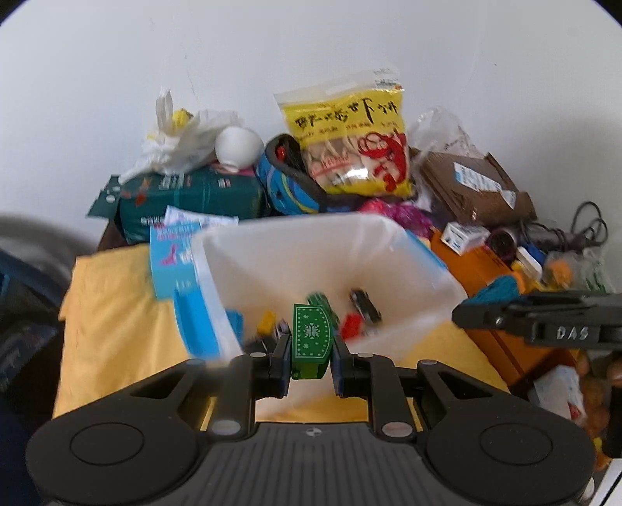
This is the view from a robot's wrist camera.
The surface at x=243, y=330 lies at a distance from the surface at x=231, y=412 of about 12.2 inches.
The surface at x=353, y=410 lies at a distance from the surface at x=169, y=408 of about 11.6 inches.
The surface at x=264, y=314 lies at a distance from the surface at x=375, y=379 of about 11.8 inches.
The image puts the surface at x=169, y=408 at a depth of 2.5 inches.
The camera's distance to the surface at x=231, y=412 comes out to 2.6 inches.
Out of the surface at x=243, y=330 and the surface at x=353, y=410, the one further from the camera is the surface at x=243, y=330.
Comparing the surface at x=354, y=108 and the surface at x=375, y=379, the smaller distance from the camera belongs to the surface at x=375, y=379.
